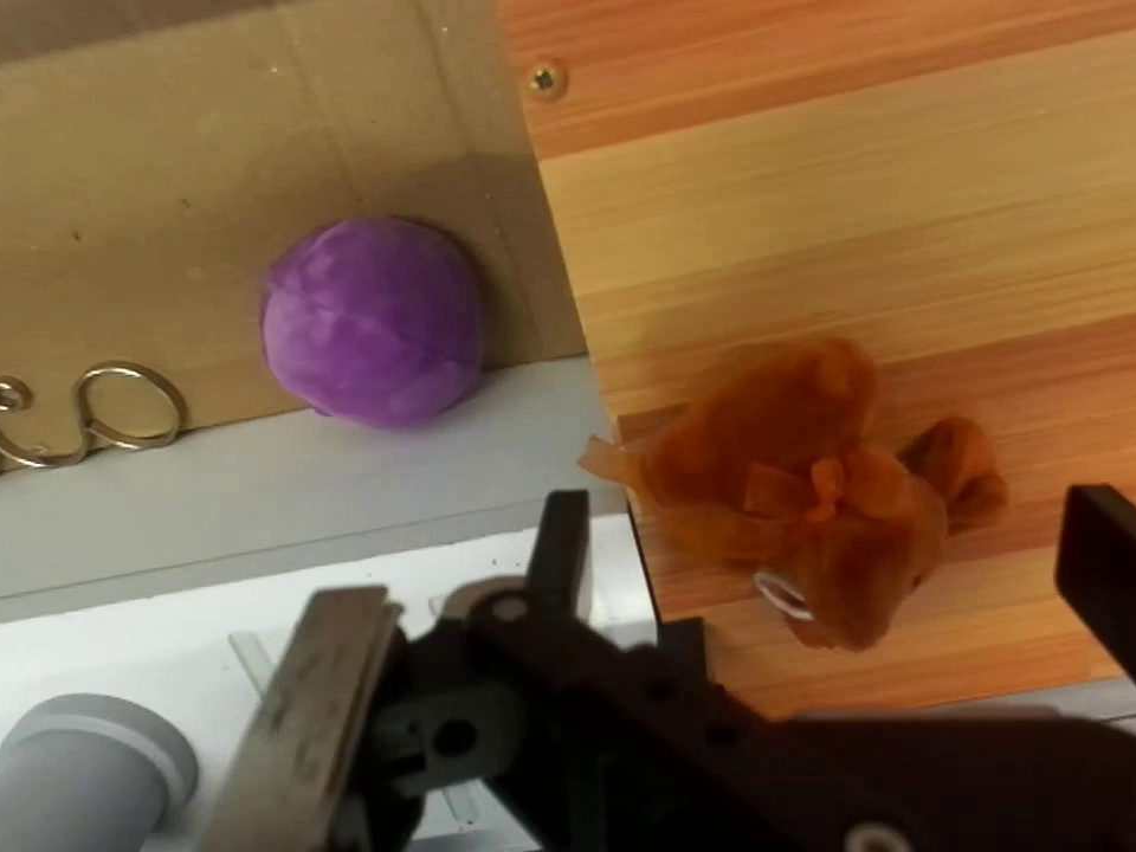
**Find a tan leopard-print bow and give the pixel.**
I can't see the tan leopard-print bow here.

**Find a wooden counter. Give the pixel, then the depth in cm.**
(888, 224), 18.4 centimetres

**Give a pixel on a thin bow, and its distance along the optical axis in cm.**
(826, 488), 17.7 centimetres

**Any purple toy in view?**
Yep.

